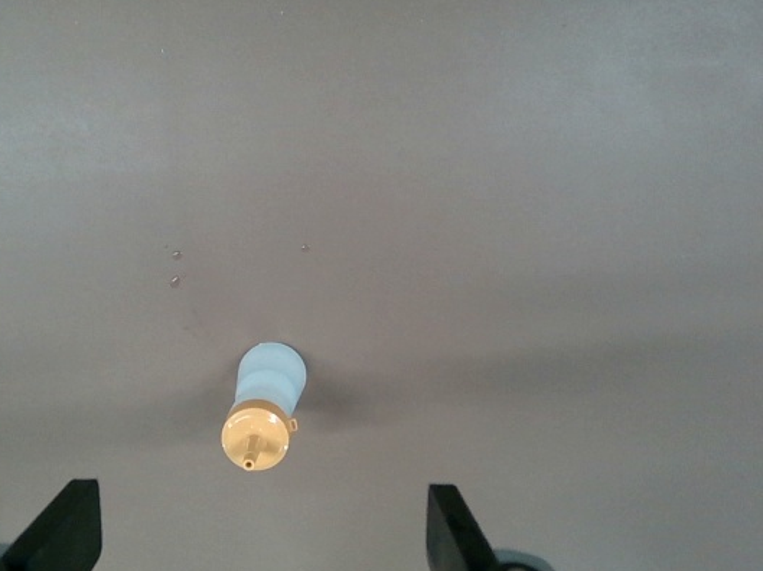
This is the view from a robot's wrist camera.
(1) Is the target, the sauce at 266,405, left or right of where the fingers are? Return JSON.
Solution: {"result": "left"}
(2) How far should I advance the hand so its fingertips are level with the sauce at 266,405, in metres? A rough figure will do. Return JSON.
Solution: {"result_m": 0.27}
